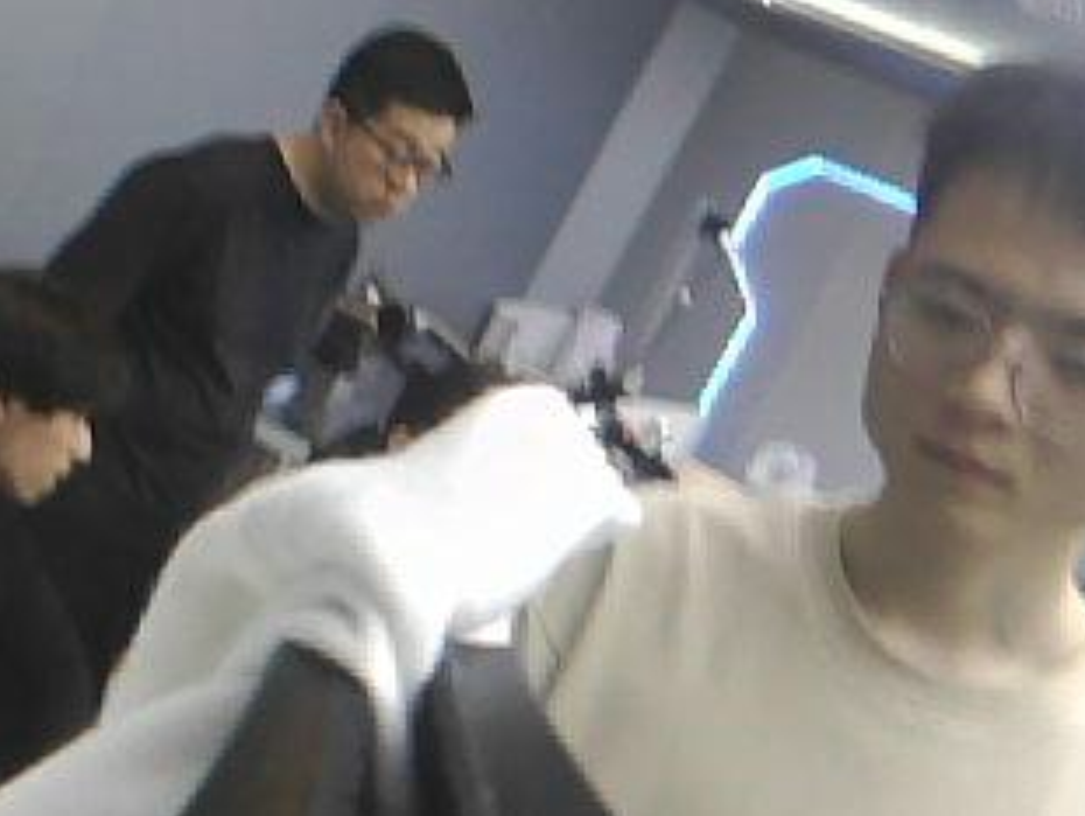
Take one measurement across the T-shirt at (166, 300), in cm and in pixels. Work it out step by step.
Real size ≈ 33.5 cm
Edge pixels: (67, 242), (284, 370)
Size in the image = √((284 − 67)² + (370 − 242)²) = 252 px
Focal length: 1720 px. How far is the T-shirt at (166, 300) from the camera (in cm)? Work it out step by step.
Distance from the camera = focal length × real size ÷ size in the image = 1720 × 33.5 ÷ 252 = 228.7 cm
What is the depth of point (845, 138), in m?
5.48
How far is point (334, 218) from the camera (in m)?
2.31
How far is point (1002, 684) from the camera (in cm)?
81.4
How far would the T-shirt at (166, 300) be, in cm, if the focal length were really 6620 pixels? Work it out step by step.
Distance from the camera = focal length × real size ÷ size in the image = 6620 × 33.5 ÷ 252 = 880.0 cm
